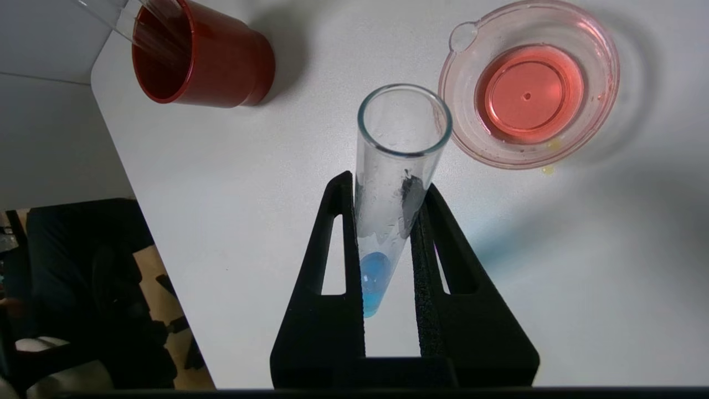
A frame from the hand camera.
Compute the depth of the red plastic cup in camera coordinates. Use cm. It's 27.8 centimeters away.
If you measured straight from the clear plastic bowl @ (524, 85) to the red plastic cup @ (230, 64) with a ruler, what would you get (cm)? Close to 21.4 centimeters.
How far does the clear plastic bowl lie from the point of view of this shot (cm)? 22.9 centimeters.
